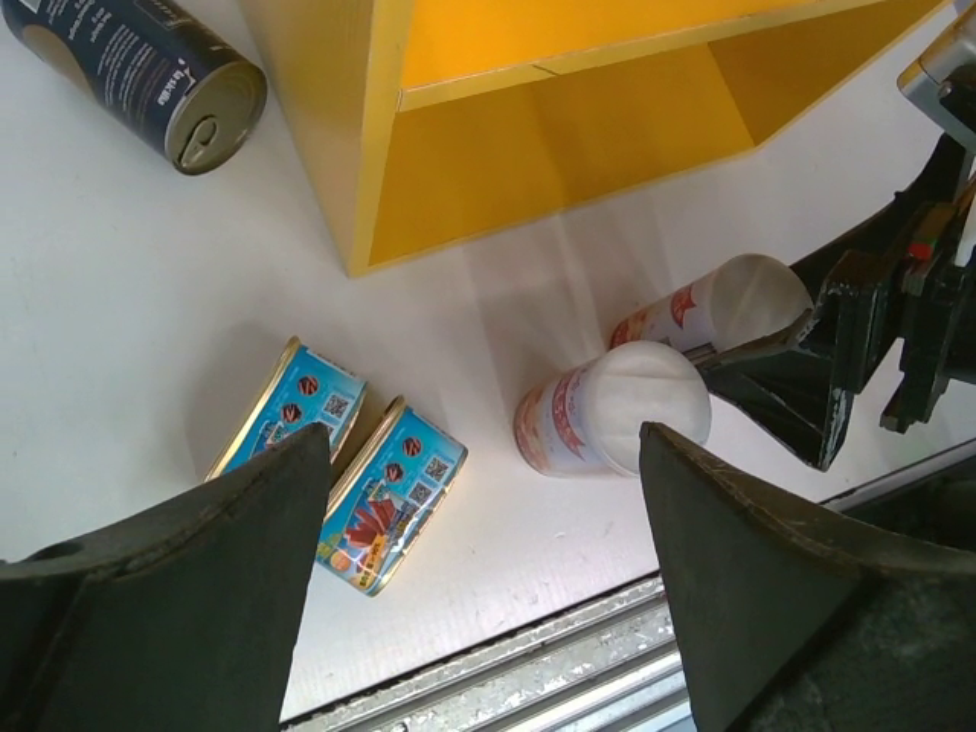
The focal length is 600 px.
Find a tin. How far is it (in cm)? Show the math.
Location: (385, 502)
Edge pixels: (335, 572), (435, 428)
Span in the image = sqrt((435 - 335)**2 + (572 - 428)**2) = 175 px
Actual span ~ 8.9 cm
Distance from the camera = focal length * actual span / span in the image = 600 * 8.9 / 175 = 30.5 cm
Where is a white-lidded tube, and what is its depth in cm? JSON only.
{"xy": [577, 423], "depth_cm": 28.5}
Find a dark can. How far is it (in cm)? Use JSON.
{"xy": [144, 57], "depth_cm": 29.7}
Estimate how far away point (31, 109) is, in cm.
34.5
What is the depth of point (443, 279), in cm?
39.3
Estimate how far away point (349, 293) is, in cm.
37.5
